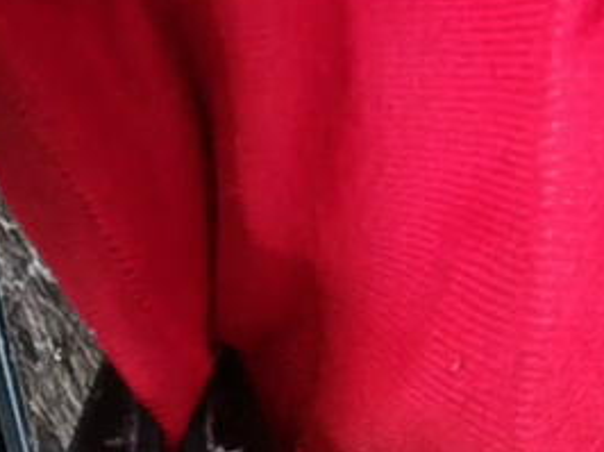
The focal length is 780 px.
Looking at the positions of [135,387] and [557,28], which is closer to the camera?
[557,28]

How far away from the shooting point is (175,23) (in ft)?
0.23

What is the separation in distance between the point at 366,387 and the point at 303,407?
1.1 cm

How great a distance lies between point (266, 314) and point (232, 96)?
22 millimetres

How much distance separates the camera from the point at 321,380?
0.08m

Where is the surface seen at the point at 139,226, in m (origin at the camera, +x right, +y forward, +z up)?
(-0.014, 0.069, 0.000)

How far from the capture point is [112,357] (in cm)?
7.2

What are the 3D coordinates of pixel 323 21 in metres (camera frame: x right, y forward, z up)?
(0.002, 0.063, 0.017)

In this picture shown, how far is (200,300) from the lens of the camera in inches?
2.91

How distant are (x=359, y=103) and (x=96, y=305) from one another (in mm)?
30

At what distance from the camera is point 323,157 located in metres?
0.07

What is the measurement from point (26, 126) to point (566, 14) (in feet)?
0.14

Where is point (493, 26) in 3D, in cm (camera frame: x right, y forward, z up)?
(1.4, 5.4, 1.4)

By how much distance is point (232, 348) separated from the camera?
0.08m

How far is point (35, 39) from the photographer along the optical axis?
0.200 ft

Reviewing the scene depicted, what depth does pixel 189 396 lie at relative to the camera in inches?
2.88

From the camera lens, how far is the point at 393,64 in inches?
2.41
